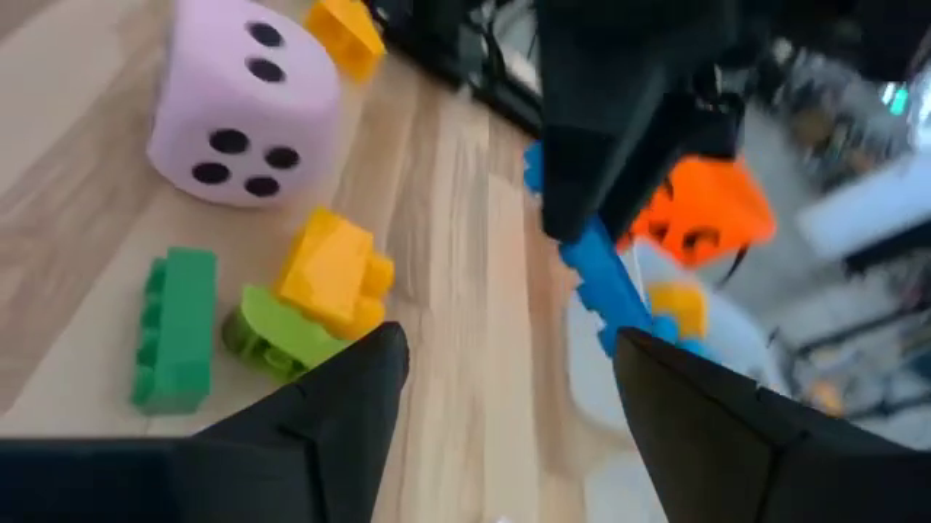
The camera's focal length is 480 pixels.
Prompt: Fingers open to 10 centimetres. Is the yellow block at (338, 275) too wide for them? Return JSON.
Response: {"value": false}

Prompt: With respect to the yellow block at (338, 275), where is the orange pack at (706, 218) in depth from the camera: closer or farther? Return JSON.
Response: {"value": "farther"}

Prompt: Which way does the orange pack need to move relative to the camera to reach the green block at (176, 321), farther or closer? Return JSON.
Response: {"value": "closer"}

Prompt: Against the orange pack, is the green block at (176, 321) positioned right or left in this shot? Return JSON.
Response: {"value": "left"}

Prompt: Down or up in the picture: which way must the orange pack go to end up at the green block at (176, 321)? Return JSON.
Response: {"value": "down"}

